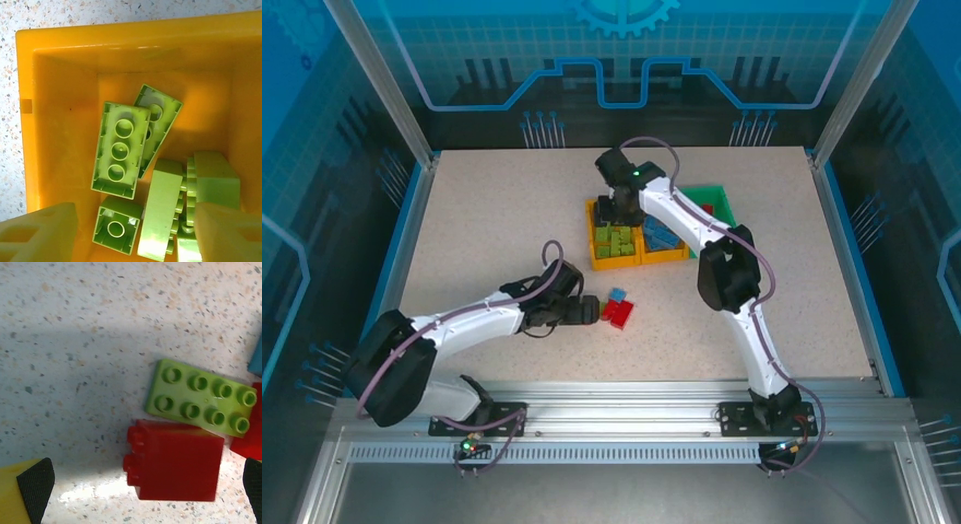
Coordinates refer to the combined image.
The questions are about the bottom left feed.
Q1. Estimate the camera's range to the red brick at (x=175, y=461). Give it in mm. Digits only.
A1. 94

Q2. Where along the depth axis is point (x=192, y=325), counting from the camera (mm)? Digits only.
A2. 125

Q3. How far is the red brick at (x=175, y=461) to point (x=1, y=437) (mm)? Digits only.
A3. 89

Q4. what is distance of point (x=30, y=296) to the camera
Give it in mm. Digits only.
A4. 112

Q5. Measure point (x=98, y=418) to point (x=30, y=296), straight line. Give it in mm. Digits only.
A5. 72

